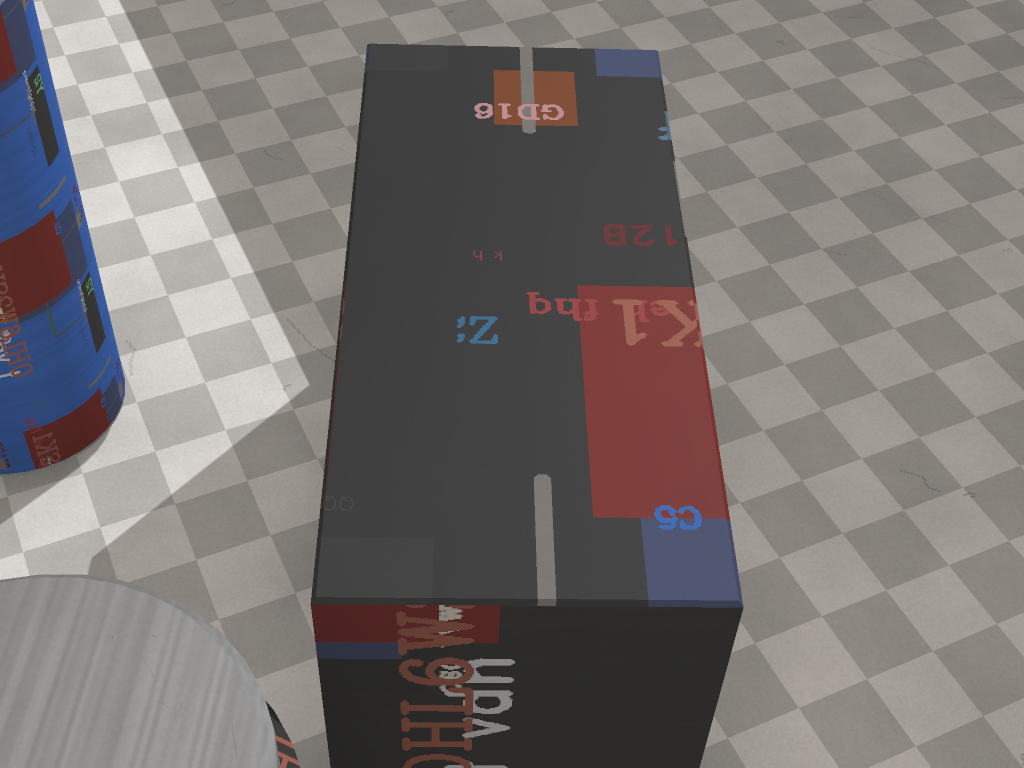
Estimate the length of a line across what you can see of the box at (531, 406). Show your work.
Actual size ≈ 6.9 cm
Edges: (331, 406), (712, 406)
Apparent size = 712 - 331 = 381 px
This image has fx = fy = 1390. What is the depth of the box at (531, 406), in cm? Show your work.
Depth = focal length × actual size / apparent size = 1390 × 6.9 / 381 = 25.2 cm
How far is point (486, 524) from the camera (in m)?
0.233
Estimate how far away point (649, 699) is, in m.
0.244
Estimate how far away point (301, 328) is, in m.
0.398
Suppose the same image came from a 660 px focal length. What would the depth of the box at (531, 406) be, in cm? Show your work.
Depth = focal length × actual size / apparent size = 660 × 6.9 / 381 = 12.0 cm
